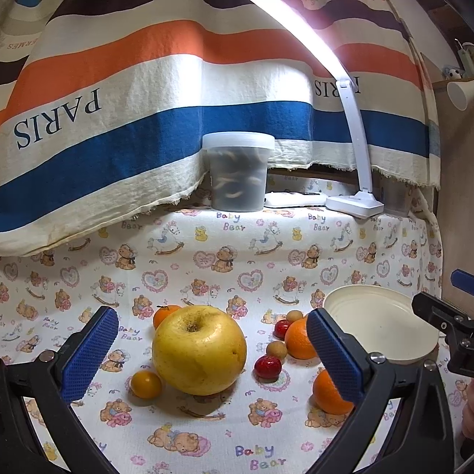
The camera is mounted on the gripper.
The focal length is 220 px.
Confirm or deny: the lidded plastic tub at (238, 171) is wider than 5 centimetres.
yep
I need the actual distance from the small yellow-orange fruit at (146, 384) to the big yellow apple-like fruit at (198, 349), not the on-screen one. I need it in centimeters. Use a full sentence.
The straight-line distance between the small yellow-orange fruit at (146, 384) and the big yellow apple-like fruit at (198, 349) is 6.4 centimetres.
